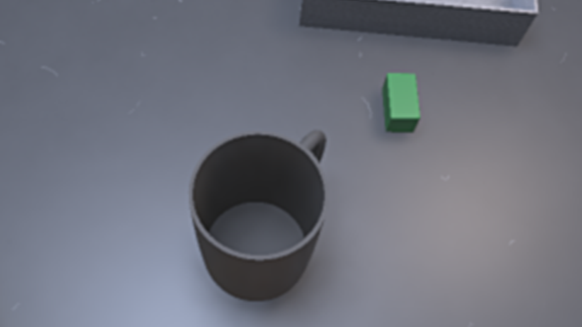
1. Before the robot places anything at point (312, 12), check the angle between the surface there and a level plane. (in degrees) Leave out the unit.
90
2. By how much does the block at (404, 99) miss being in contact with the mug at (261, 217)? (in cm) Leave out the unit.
7.9
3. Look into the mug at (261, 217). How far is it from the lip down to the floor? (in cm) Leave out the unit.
10.9
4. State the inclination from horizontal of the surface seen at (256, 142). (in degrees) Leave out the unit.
88
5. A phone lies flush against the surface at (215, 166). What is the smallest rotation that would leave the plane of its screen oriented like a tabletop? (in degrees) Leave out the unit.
90
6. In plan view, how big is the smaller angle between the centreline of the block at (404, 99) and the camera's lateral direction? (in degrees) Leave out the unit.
89
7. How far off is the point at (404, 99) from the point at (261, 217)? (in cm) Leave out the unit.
15.4
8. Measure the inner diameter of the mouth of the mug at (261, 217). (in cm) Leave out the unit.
8.4
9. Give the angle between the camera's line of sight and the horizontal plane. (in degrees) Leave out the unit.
63
